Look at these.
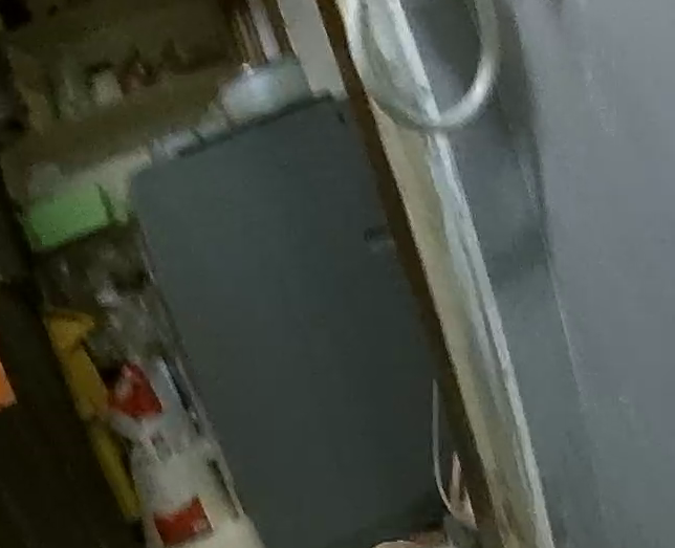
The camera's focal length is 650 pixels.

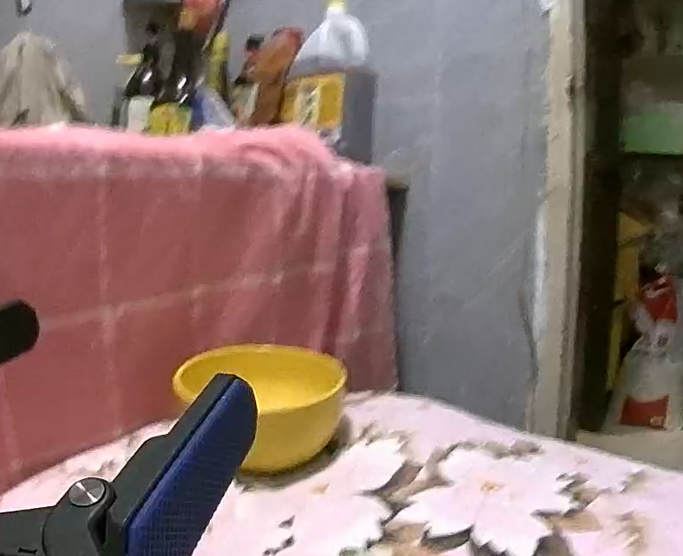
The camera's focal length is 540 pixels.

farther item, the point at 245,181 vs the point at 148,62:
The point at 148,62
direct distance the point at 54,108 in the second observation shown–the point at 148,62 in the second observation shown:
7.8 in
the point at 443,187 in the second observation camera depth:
30.7 in
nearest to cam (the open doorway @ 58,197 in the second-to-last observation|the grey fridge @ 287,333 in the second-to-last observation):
The grey fridge
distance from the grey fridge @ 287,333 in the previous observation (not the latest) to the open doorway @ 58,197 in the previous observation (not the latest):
41.9 in
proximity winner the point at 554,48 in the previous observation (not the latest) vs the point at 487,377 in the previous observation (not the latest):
The point at 554,48 in the previous observation (not the latest)
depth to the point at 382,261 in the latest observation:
28.4 in
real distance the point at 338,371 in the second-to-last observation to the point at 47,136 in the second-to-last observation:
53.0 in
